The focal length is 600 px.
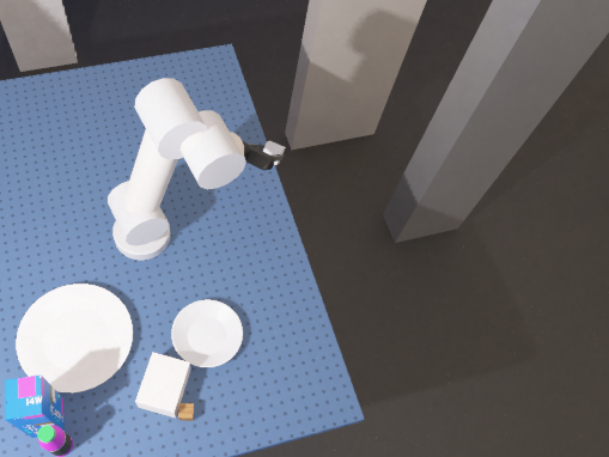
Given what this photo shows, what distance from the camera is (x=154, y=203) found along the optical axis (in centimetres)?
127.1

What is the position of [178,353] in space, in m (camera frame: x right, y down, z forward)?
(-0.277, 0.275, 1.282)

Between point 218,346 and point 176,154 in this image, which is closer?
point 176,154

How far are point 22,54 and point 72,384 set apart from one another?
1875mm

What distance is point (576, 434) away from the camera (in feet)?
7.18

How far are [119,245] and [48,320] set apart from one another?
232mm

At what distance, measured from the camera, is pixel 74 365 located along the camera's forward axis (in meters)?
1.25

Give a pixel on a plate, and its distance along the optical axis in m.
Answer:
(207,333), 1.334 m

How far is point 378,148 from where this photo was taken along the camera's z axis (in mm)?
2691

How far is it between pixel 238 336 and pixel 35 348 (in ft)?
1.47

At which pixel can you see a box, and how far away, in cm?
[32, 404], 102.9 cm

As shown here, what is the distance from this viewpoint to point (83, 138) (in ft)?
5.08

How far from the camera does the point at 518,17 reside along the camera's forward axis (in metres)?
1.52

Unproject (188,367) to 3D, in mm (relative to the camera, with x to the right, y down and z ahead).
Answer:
(-247, 295, 1238)

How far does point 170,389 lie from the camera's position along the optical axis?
47.61 inches

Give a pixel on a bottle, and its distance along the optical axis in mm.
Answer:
(55,440), 1076 mm

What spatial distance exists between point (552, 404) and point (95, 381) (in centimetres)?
170.0

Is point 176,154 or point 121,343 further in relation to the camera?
point 121,343

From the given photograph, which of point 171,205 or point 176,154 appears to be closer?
point 176,154

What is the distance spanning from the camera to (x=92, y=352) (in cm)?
127.3
